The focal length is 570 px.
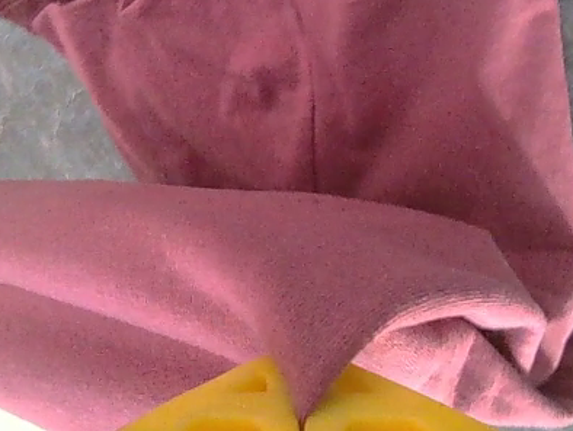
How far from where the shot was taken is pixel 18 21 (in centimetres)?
24.6

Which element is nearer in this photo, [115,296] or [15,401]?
[115,296]

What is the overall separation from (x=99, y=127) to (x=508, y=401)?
24.1cm

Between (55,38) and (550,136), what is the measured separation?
8.11 inches

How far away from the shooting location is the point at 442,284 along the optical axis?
0.095 metres

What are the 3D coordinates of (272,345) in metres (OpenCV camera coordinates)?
(-0.002, 0.020, 0.089)

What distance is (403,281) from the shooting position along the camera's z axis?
0.093 meters

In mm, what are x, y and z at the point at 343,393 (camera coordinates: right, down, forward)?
(8, 24, 79)

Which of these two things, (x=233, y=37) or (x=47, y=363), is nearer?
(x=47, y=363)

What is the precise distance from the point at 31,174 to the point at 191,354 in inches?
12.01

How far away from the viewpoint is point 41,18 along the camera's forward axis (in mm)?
240

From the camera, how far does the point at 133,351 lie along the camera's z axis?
0.142m

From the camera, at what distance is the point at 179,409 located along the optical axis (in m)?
0.075

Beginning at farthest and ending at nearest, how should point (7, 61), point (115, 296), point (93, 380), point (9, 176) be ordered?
1. point (9, 176)
2. point (7, 61)
3. point (93, 380)
4. point (115, 296)

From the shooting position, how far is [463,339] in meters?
0.133

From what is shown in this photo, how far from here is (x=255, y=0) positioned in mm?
188

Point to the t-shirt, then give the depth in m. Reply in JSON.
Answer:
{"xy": [316, 44], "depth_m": 0.179}

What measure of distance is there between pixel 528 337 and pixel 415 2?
0.094m
